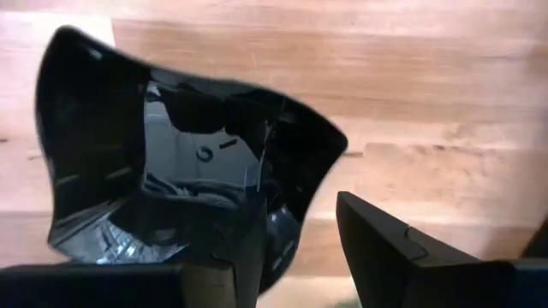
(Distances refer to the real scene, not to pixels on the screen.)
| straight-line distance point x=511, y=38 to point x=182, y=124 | 13.3 centimeters |
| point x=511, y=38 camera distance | 10.4 centimeters |
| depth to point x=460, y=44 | 10.5 centimeters |
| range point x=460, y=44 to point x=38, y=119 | 17.1 centimeters |
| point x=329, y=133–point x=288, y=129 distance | 1.8 centimeters |
